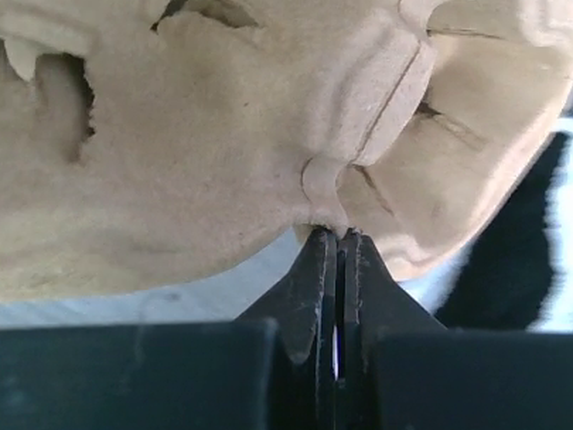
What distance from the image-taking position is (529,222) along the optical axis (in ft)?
0.79

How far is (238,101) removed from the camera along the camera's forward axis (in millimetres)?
115

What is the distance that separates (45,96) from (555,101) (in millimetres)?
114

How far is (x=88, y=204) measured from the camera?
0.11 metres

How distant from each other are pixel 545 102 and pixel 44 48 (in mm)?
112

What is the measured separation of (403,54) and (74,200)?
7.1 cm

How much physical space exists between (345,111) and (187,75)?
0.110 ft

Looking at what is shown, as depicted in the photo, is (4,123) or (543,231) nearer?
(4,123)

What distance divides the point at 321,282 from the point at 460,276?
16.0 centimetres

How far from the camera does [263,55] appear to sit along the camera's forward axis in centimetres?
11.2

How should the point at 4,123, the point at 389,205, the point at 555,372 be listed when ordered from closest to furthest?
1. the point at 555,372
2. the point at 4,123
3. the point at 389,205

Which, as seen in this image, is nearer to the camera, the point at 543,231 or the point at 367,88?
the point at 367,88

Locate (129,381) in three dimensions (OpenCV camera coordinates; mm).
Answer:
(-9, 10, 35)

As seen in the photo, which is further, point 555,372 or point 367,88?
point 367,88

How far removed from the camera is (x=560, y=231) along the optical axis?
23.7 cm

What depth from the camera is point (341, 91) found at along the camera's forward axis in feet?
0.38

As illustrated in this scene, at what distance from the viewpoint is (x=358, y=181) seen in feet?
0.49

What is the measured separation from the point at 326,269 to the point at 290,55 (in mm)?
44

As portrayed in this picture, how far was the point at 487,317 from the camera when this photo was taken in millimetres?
233

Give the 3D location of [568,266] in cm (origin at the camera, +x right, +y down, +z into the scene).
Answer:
(12.3, 2.3, 23.1)

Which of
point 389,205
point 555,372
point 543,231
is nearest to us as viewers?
point 555,372

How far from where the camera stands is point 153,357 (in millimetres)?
35

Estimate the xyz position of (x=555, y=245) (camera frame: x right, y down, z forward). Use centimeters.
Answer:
(11.9, 1.4, 23.5)
